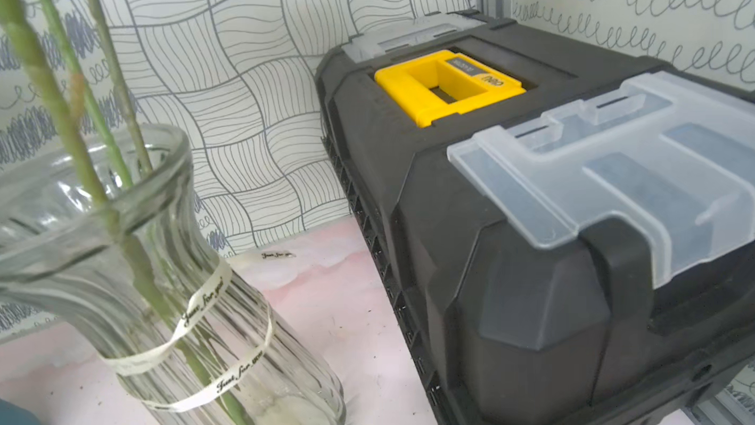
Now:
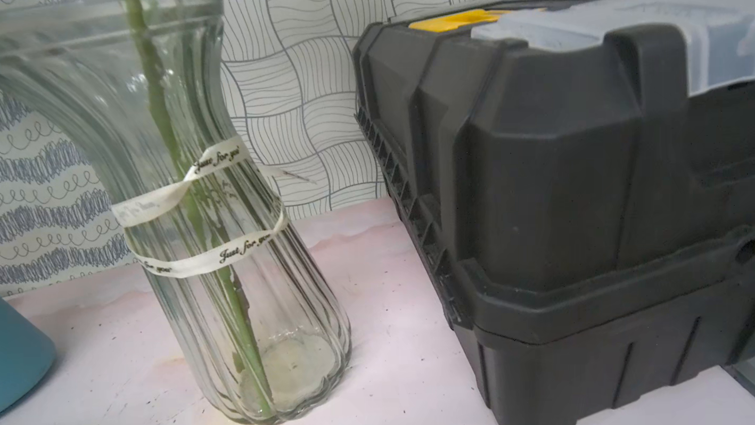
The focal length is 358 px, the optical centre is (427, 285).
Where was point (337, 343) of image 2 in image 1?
[330, 409]
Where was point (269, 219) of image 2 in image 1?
[257, 329]
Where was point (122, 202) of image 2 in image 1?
[113, 358]
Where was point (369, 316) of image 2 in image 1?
[358, 365]
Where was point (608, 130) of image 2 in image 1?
[583, 331]
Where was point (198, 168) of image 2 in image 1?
[187, 319]
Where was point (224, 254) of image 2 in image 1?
[220, 384]
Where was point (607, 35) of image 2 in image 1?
[581, 233]
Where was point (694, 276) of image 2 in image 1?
[657, 398]
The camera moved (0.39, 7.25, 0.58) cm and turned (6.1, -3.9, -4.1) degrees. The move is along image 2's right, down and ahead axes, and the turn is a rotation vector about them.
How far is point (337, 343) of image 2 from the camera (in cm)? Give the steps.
In image 1: (330, 409)
Lens distortion: small, but non-square pixels can throw off triangulation
Depth by eye ≈ 24.4 cm
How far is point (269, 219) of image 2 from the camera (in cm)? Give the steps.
In image 1: (257, 329)
Lens distortion: small
With the camera's turn undone = (257, 329) rotated by (-6.1, 3.9, 4.1) degrees = (279, 355)
Disparity in y = 355 - 219 = 136 px
Pixels from centre = 355 - 285 = 70 px
Depth = (focal length · move down - pixels from centre · move ahead) / disparity = (358 · 7.25 - 70 · 0.58) / 136 = (2595.5 - 40.6) / 136 = 2554.9 / 136 = 18.8 cm
